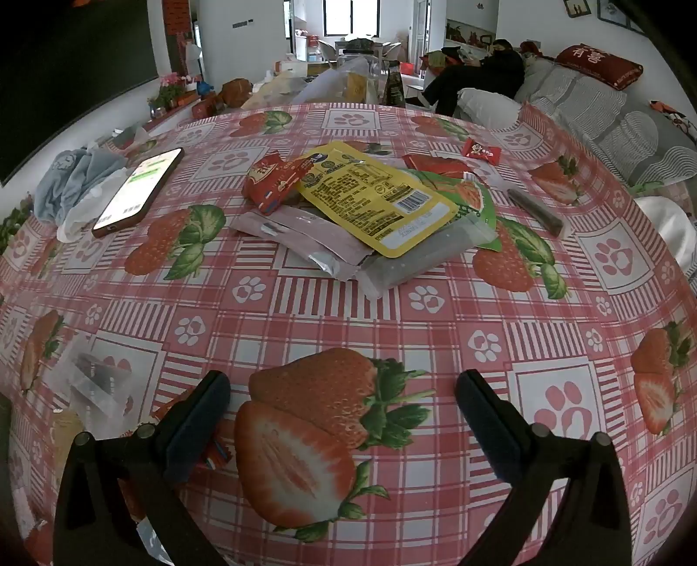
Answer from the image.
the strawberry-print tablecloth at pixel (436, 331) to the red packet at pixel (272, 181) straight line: 14 cm.
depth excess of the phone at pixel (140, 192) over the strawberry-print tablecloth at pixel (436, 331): 8 cm.
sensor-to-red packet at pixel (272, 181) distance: 17 cm.
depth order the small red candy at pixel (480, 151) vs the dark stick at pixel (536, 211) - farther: The small red candy.
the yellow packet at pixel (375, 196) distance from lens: 17 cm.
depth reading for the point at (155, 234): 18 cm.
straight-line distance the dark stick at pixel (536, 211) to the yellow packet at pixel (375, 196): 16 cm.
